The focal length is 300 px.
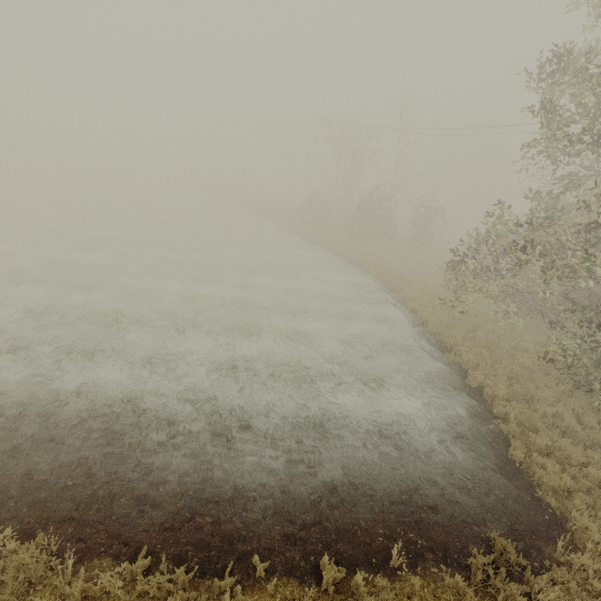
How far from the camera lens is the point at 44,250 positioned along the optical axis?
16188 mm

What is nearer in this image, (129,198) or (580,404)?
(580,404)

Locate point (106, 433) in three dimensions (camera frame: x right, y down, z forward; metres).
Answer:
(-4.41, 3.02, 6.83)

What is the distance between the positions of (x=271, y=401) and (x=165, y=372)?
3338 mm

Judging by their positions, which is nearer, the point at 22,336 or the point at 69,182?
the point at 22,336

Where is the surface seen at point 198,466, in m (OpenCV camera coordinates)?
(-2.20, 3.58, 6.49)

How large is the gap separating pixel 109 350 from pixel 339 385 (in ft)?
24.5

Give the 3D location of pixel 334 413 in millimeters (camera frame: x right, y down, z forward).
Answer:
(990, 3268, 8680)

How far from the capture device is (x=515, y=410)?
370 inches

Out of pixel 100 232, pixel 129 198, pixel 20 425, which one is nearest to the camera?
pixel 20 425

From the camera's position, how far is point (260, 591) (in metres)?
4.75

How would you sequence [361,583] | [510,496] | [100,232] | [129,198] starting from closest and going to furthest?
1. [361,583]
2. [510,496]
3. [100,232]
4. [129,198]

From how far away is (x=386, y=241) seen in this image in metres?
29.1

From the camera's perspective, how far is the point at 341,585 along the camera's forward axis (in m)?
5.00

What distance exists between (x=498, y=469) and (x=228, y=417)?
7.12m

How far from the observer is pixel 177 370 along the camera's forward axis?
9.22 meters

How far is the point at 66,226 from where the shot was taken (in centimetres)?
2055

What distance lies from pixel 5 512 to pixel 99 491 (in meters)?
1.35

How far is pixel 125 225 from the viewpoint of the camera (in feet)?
76.6

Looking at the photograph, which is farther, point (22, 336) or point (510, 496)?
point (22, 336)
